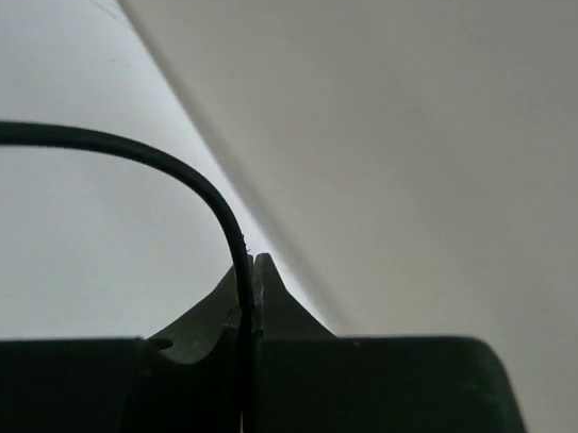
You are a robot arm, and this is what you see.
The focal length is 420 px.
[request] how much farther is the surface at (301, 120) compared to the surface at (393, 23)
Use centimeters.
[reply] 11.2
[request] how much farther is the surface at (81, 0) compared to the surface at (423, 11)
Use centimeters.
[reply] 18.8
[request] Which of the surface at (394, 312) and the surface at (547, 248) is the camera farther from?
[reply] surface at (394, 312)
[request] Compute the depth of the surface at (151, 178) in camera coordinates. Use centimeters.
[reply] 53.8
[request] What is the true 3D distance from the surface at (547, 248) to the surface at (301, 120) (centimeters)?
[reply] 29.6
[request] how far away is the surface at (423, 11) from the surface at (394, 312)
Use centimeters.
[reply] 35.9
